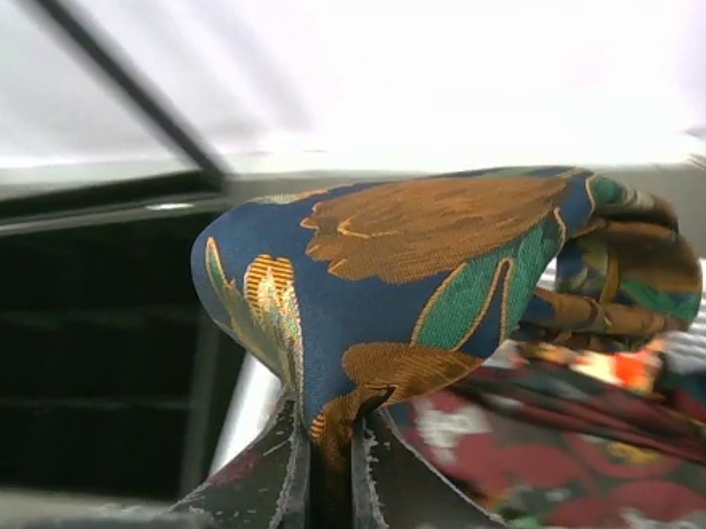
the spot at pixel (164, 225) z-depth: 0.54 m
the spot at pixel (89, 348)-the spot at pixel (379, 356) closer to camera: the spot at pixel (379, 356)
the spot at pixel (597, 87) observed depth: 0.46 m
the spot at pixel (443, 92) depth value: 0.50 m
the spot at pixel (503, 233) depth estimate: 0.13 m
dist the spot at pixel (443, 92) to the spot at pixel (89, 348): 0.37 m
